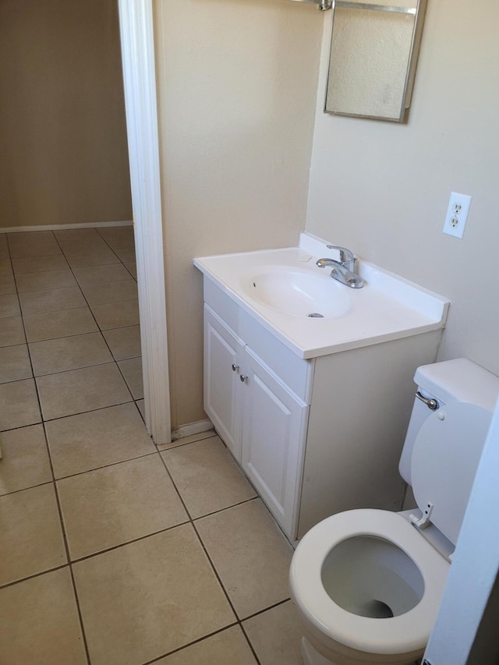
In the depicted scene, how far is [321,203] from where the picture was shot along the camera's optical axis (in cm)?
203

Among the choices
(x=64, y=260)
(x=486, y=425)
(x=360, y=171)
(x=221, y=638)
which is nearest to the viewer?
(x=486, y=425)

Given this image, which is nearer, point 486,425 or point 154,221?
point 486,425

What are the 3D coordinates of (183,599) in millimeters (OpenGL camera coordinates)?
(-202, -818, -1576)

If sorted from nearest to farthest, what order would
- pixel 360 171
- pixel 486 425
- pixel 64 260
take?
1. pixel 486 425
2. pixel 360 171
3. pixel 64 260

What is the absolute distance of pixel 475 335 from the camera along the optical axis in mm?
1457

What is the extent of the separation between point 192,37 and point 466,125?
3.06ft

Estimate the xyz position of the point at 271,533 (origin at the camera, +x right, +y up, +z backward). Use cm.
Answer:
(8, -71, -182)

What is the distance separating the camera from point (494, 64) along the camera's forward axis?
4.15 ft

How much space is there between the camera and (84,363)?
9.25ft

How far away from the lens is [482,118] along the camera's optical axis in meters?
1.32

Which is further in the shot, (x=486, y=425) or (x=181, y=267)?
(x=181, y=267)

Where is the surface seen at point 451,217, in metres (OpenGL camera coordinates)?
(0.57, 0.33, -1.45)

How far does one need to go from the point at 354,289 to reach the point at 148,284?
768 mm

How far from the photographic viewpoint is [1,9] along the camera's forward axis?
418cm

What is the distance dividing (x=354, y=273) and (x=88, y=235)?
375 centimetres

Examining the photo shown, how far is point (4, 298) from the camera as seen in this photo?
3.54 metres

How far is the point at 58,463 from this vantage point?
2.10 meters

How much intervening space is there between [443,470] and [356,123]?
3.83ft

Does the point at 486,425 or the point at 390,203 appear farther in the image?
the point at 390,203

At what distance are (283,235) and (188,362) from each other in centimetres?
67

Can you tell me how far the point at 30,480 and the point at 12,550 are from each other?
338 mm

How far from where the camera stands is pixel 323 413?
1.50 meters
